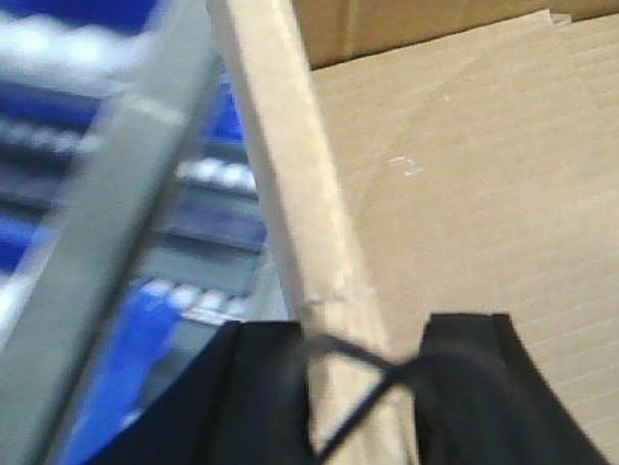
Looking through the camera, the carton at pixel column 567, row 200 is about 31 cm away.
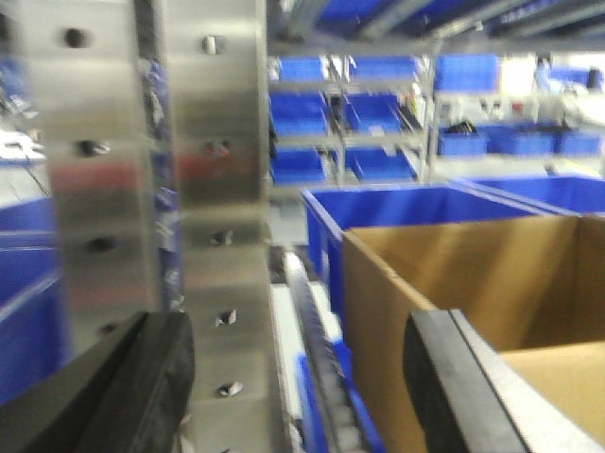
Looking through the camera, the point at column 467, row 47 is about 97 cm away.
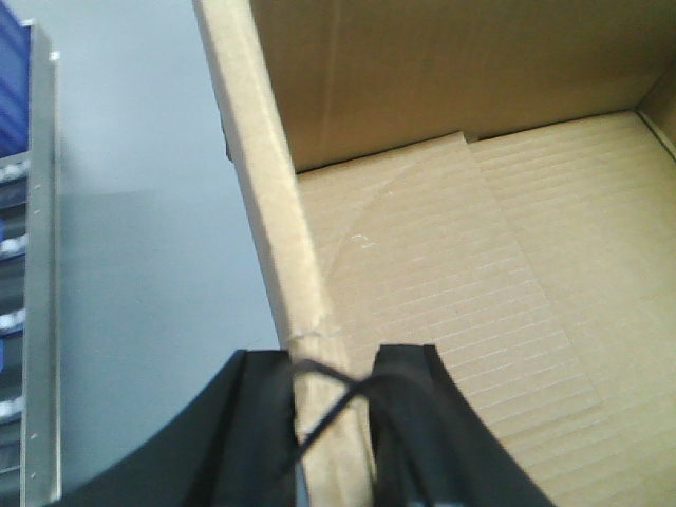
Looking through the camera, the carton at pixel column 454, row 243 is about 34 cm away.
